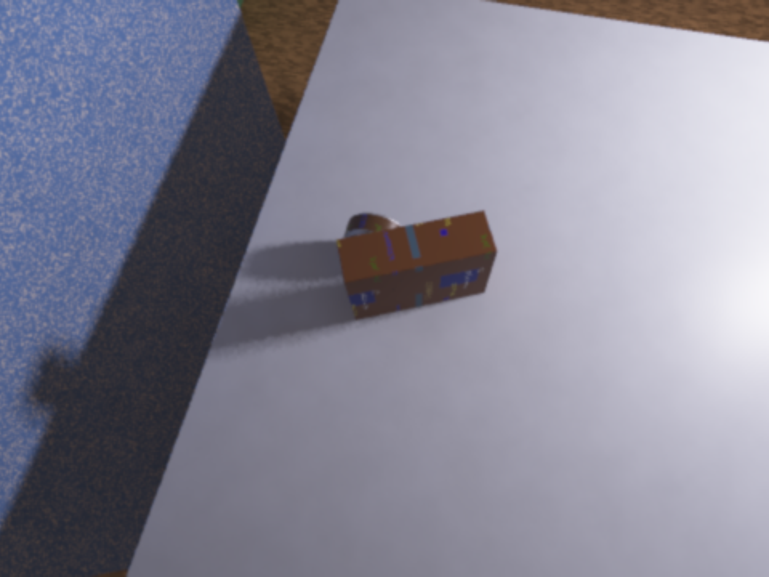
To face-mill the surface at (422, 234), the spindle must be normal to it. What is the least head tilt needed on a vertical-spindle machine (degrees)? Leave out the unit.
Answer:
0
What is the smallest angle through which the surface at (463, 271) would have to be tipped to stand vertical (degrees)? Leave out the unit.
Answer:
0
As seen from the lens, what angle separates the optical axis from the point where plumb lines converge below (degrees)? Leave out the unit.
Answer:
23
